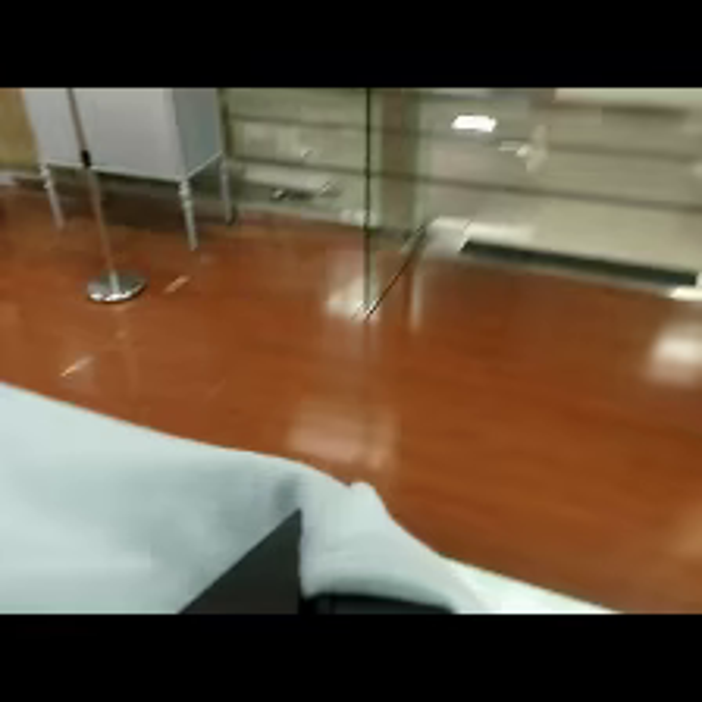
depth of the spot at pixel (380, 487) The depth is 165 centimeters.
